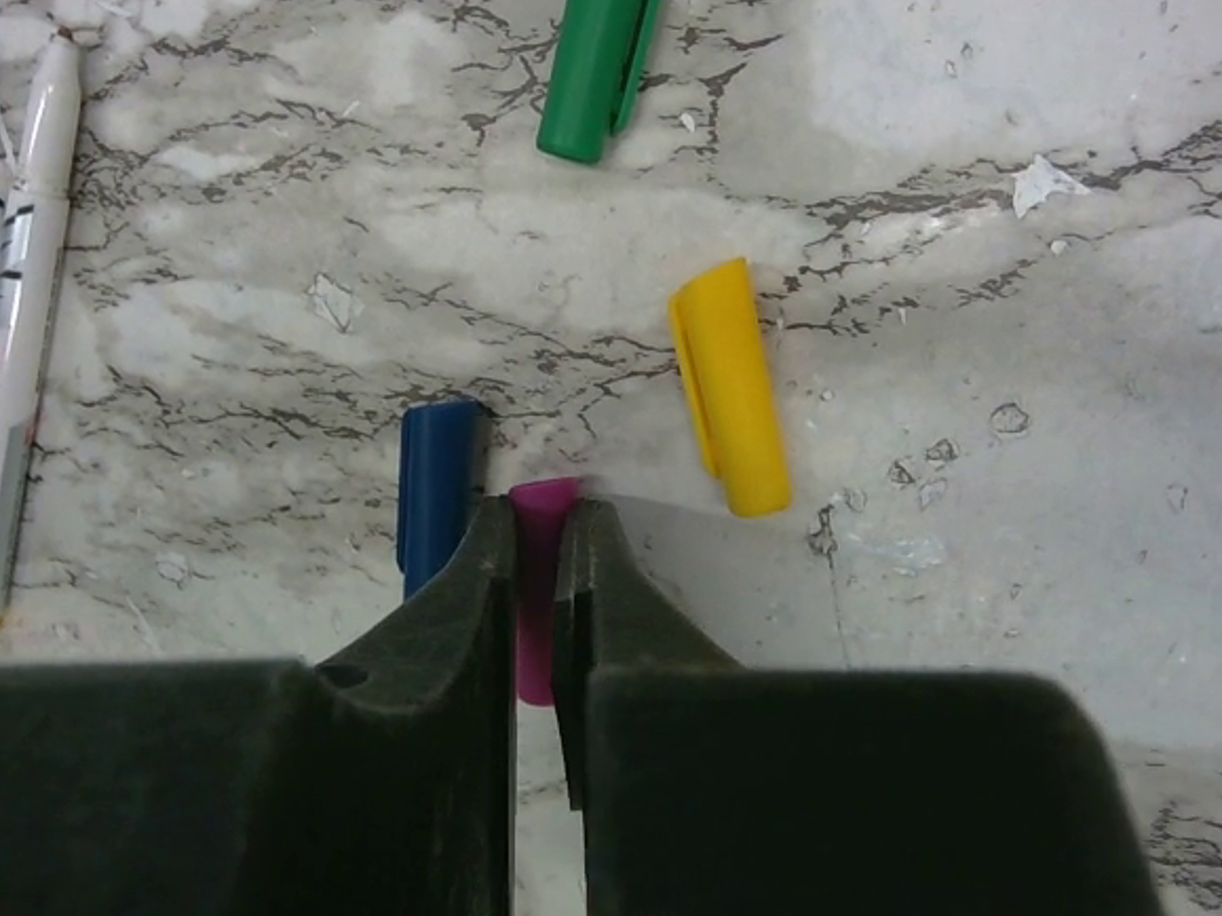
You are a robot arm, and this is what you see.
Is pulling the blue cap at pixel 440,484 to the left in the photo a way to move it away from the yellow cap at pixel 727,385?
Answer: Yes
Looking from the camera, on which side of the yellow cap at pixel 727,385 would you fail to find the blue cap at pixel 440,484, left or right?
Answer: Right
